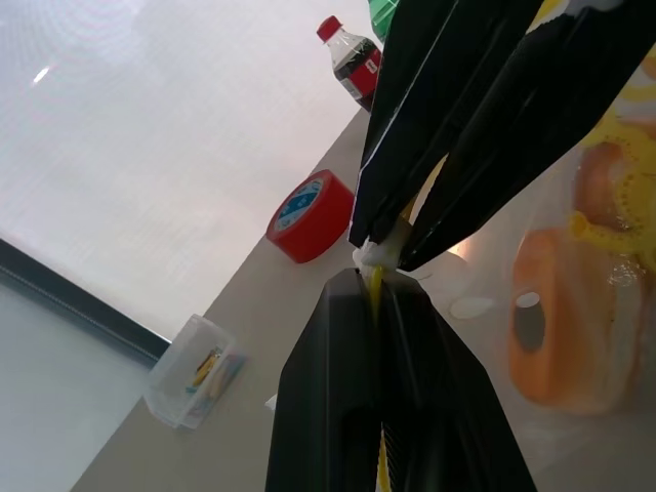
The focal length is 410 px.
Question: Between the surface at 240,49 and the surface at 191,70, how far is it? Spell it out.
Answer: eleven centimetres

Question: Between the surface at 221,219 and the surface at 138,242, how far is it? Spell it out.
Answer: seventeen centimetres

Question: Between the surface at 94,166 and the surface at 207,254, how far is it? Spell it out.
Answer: twenty-seven centimetres

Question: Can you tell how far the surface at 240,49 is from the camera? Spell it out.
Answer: eighty-three centimetres

